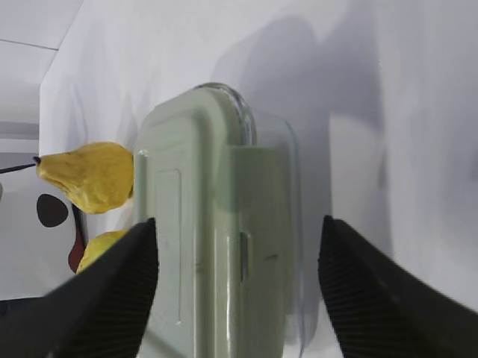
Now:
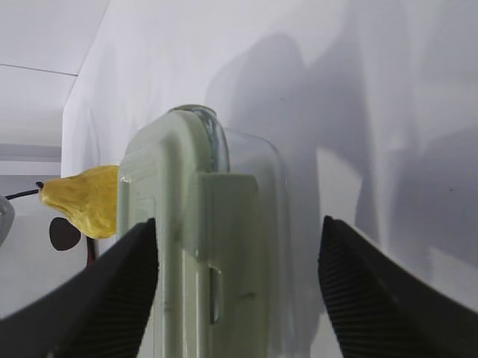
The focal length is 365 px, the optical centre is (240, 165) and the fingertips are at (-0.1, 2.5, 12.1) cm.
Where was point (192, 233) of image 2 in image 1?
[224, 202]
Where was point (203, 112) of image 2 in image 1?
[229, 91]
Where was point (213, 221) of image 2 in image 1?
[243, 190]
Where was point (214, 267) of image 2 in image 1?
[244, 231]
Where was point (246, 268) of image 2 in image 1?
[270, 232]
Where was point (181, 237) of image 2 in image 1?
[214, 204]
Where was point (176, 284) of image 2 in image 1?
[208, 248]
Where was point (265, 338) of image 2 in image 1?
[285, 296]
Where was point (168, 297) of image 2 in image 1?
[199, 259]
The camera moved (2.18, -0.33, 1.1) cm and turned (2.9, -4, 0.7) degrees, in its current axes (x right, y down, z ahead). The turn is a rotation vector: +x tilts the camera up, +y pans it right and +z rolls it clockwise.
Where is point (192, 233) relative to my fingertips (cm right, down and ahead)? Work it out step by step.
Match in image 1: (224, 202)
Lens distortion: small
Corrected for the turn = (224, 202) rotated by (-2.9, 4, -0.7) degrees = (250, 221)
Disparity in x = 250 - 192 = 58 px
Pixels from centre = 250 - 240 = 10 px
Depth = (focal length * move right - pixels from centre * move ahead) / disparity = (365 * 2.18 - 10 * 1.1) / 58 = (795.7 - 11) / 58 = 784.7 / 58 = 13.5 cm
Right of the camera = (x - centre x) * depth / focal length = (192 - 240) * 13.5 / 365 = -1.8 cm
Down from the camera = (y - centre y) * depth / focal length = (233 - 165) * 13.5 / 365 = 2.5 cm
From the fingertips = (right, down, depth) - fingertips = (-1.8, 2.5, 13.5) - (-0.1, 2.5, 12.1) = (-1.7, 0.0, 1.4) cm
Between the fingers? maybe
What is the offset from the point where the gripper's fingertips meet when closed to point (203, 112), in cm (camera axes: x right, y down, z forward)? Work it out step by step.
Match in image 1: (229, 91)
Lens distortion: small
Corrected for the turn = (229, 91) rotated by (-2.9, 4, -0.7) degrees = (254, 110)
Disparity in x = 254 - 203 = 51 px
Pixels from centre = 254 - 240 = 14 px
Depth = (focal length * move right - pixels from centre * move ahead) / disparity = (365 * 2.18 - 14 * 1.1) / 51 = (795.7 - 15.4) / 51 = 780.3 / 51 = 15.3 cm
Right of the camera = (x - centre x) * depth / focal length = (203 - 240) * 15.3 / 365 = -1.6 cm
Down from the camera = (y - centre y) * depth / focal length = (112 - 165) * 15.3 / 365 = -2.2 cm
From the fingertips = (right, down, depth) - fingertips = (-1.6, -2.2, 15.3) - (-0.1, 2.5, 12.1) = (-1.5, -4.7, 3.2) cm
Between the fingers? no
